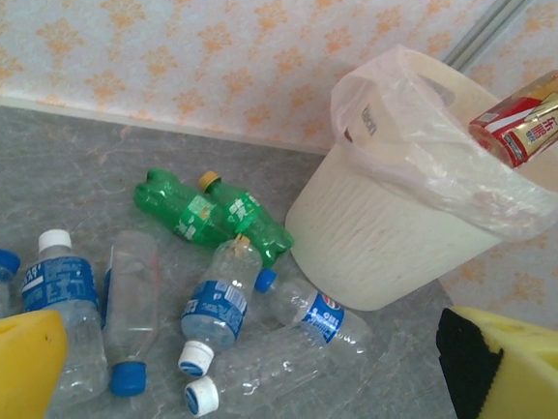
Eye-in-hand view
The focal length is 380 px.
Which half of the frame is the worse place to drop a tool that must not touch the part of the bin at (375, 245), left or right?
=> right
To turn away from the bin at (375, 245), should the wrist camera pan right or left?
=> left
